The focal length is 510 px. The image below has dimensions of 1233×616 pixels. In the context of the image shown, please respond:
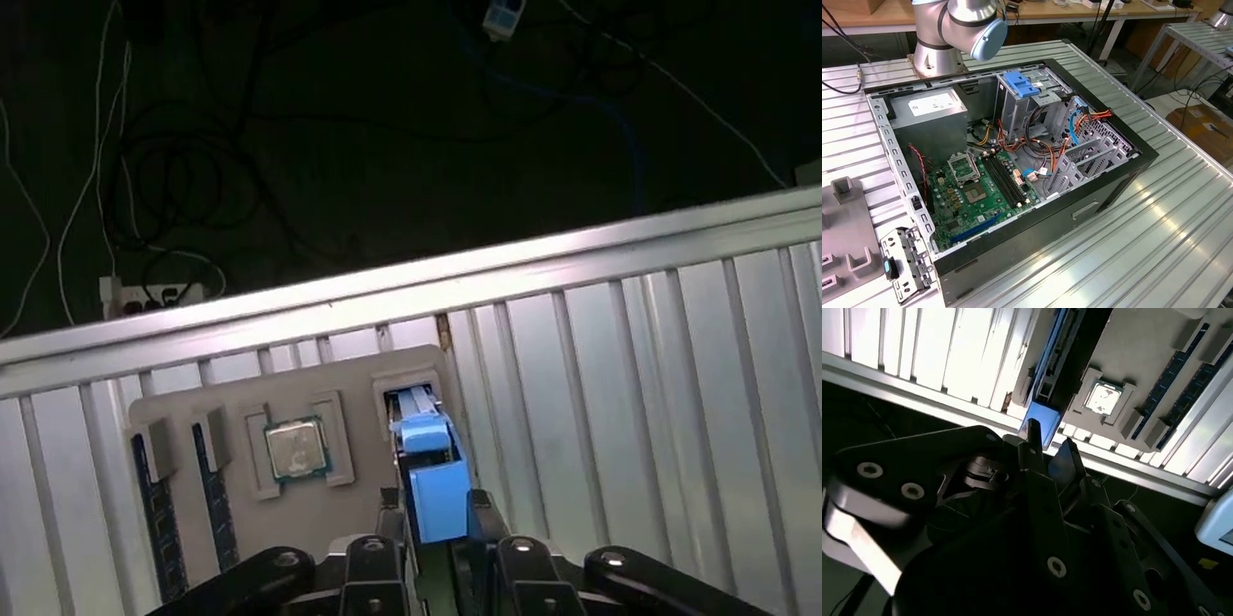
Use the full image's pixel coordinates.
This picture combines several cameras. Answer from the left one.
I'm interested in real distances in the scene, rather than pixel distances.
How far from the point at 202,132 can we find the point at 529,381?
3.578 feet

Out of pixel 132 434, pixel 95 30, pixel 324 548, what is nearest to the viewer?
pixel 132 434

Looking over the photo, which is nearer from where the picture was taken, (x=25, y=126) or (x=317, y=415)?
(x=317, y=415)

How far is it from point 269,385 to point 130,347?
0.097 meters

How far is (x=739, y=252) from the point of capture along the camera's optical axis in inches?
13.50

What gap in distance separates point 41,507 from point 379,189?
3.104 feet

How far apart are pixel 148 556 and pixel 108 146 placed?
111.9 centimetres

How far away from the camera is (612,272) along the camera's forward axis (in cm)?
34.1

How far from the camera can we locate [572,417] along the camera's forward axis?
0.342 meters

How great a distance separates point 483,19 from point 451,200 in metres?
0.425

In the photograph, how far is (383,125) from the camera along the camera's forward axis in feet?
3.810

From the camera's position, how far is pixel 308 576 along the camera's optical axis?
103 millimetres

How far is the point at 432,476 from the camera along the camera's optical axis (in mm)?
176

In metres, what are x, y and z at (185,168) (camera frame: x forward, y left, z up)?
(1.157, 0.517, 0.335)

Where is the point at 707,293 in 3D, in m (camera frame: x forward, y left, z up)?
(0.343, -0.202, 0.015)

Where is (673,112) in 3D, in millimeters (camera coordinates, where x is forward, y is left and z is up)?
(1185, -619, 478)

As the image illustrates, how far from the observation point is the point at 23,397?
0.331 m

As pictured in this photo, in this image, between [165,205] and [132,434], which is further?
[165,205]

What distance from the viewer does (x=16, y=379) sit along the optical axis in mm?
330

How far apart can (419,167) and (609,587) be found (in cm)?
113.2

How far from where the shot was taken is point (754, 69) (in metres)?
1.193

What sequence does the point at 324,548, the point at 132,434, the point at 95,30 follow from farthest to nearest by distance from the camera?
the point at 95,30
the point at 324,548
the point at 132,434

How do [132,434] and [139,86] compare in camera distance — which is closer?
[132,434]
